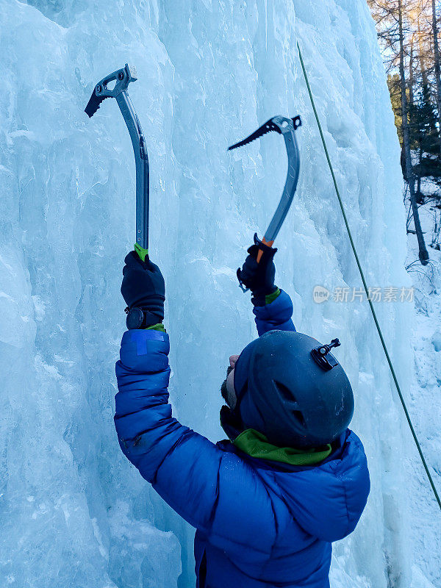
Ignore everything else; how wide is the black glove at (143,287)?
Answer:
8.9 centimetres
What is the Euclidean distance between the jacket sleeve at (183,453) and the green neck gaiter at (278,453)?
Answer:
17.8 centimetres
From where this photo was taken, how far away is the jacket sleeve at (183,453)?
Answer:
111.7 centimetres
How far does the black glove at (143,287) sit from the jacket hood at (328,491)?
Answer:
53.2 centimetres
